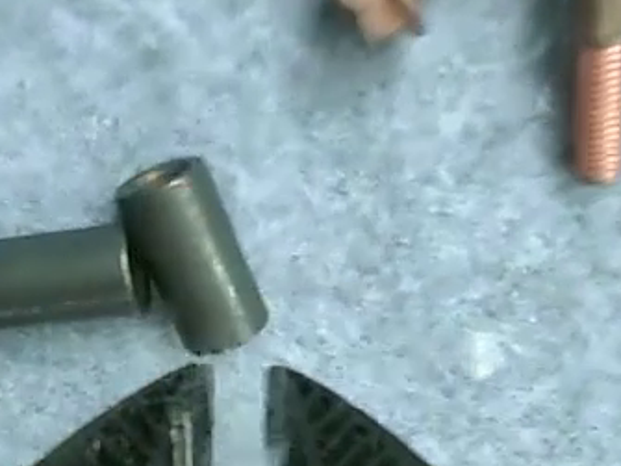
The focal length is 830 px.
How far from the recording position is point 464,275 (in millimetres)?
167

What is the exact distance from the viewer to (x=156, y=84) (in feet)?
0.497

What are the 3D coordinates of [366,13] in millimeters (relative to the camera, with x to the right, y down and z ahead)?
(9, -35, 134)

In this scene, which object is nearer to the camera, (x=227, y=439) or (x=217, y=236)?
(x=217, y=236)

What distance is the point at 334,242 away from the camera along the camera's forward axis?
0.164m

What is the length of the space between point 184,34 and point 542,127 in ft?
0.223

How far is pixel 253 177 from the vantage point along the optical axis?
0.159 meters

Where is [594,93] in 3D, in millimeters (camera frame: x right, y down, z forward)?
(49, -24, 146)

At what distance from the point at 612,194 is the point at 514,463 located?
6.2 centimetres

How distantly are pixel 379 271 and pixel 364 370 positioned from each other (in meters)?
0.022

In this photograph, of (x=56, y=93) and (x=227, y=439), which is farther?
(x=227, y=439)

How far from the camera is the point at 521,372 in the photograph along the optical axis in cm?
17.5

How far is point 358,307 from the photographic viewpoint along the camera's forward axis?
169 millimetres

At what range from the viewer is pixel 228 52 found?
0.150 metres

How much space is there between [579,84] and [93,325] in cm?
10.4

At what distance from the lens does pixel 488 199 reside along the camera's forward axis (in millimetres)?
162

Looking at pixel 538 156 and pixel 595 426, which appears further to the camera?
pixel 595 426

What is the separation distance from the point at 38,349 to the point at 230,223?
0.051 meters

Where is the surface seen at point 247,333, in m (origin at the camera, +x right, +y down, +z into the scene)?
(-0.012, 0.019, 0.154)

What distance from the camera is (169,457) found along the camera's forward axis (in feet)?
0.353

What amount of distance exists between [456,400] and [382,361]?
0.018 m
